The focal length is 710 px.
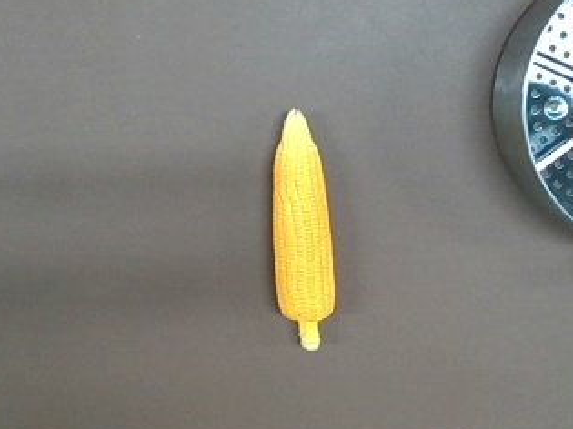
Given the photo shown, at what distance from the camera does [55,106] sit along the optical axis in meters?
0.60

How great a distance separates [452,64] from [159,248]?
0.30m

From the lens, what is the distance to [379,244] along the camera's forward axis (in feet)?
2.08

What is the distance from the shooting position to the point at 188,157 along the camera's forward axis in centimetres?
61.5

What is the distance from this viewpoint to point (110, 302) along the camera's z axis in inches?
25.20

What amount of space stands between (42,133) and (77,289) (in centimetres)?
14.4

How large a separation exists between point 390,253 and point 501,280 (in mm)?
104

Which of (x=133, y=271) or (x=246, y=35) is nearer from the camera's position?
(x=246, y=35)

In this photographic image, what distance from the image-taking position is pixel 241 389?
0.66 metres

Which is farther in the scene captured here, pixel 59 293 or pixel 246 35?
pixel 59 293

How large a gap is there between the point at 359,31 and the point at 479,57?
0.10 m

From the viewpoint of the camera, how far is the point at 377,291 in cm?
64.1

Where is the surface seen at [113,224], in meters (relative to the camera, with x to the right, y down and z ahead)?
(-0.154, 0.009, 0.626)

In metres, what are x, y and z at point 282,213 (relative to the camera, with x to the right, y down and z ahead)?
(-0.003, -0.001, 0.589)

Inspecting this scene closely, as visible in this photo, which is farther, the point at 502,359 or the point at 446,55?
the point at 502,359

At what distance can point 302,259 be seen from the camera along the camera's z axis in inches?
23.20

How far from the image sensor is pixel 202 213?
625mm

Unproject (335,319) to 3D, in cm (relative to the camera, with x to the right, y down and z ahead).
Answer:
(4.4, 9.5, 64.6)

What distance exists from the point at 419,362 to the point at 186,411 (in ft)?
0.73

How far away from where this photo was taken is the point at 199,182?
2.032 feet

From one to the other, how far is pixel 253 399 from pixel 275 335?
66mm
